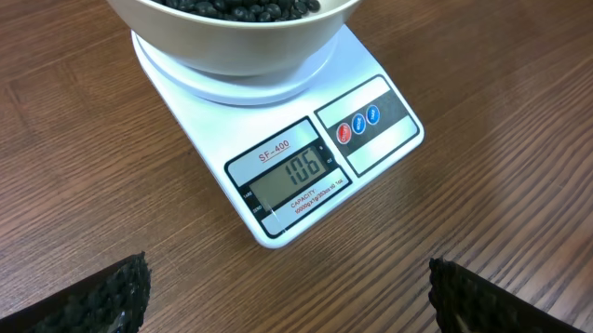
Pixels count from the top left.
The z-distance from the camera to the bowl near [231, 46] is 0.136 meters.
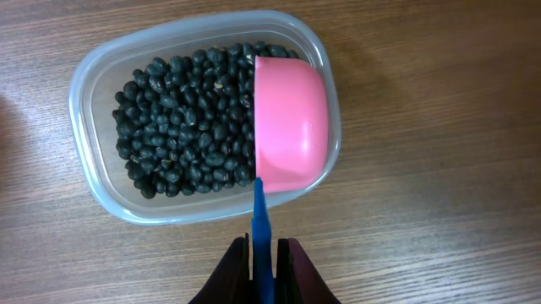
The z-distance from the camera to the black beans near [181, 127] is 0.190 meters.
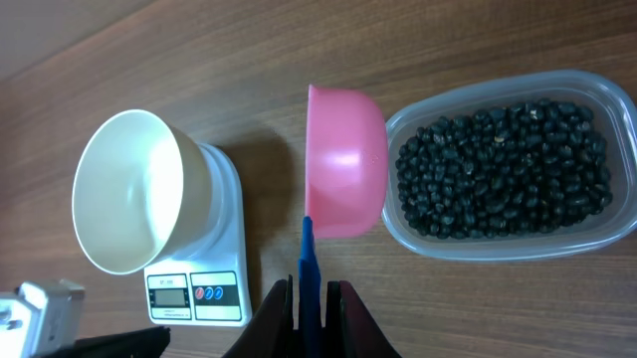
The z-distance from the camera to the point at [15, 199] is 0.611 meters.
